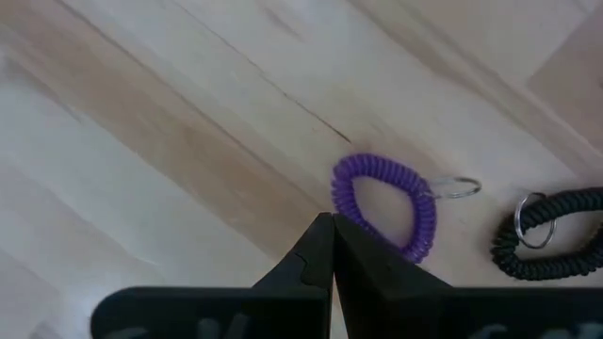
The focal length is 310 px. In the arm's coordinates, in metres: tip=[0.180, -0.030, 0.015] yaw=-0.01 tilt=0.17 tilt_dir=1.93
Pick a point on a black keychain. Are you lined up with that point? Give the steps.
Black keychain: pixel (552, 239)
Where the gripper would land: (330, 198)
Offset right in the image ≈ 0.103 m
Offset up in the image ≈ -0.019 m
Image right, in the arm's axes = (cos(yaw), sin(yaw)) = (cos(-0.01), sin(-0.01)) = (1.000, -0.010)
Image up, in the arm's axes = (-sin(yaw), cos(yaw)) = (0.010, 1.000)
Move = offset right × image right + offset up × image up = 0.103 × (1.000, -0.010) + (-0.019) × (0.010, 1.000) = (0.103, -0.020) m
Goal = tip + move = (0.180, -0.030) + (0.103, -0.020) = (0.283, -0.050) m
Distance to move = √(0.103² + (-0.020)²) = 0.105 m
Lined up (within 0.02 m)? 0.105 ≥ 0.02, so no
